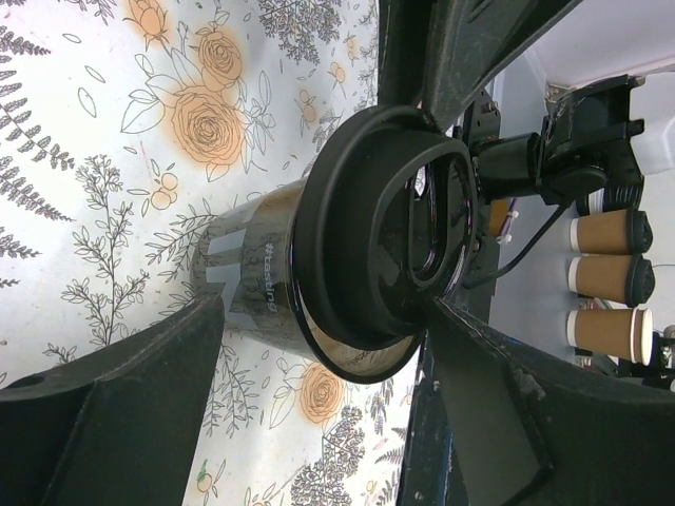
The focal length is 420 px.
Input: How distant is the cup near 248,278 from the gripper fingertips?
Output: 31 mm
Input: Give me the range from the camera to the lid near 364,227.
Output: 115 mm
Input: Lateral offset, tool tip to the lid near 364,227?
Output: 11 mm to the right
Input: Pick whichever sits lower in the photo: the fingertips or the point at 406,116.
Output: the fingertips
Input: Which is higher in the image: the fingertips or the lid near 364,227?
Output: the lid near 364,227
